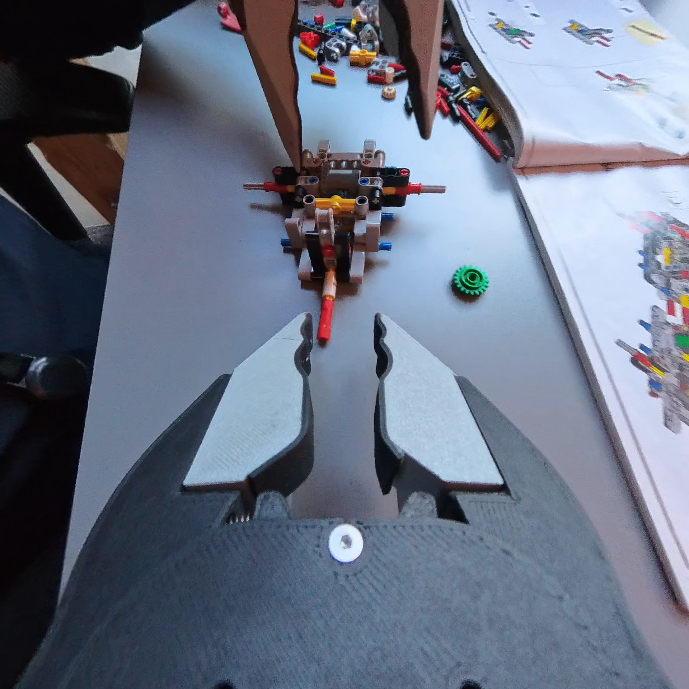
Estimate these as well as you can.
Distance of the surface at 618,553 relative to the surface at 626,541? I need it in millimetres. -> 7
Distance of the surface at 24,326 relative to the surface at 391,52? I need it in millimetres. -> 294
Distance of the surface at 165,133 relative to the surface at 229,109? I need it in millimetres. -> 56
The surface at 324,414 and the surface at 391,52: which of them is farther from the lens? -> surface at 391,52
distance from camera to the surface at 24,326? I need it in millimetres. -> 184
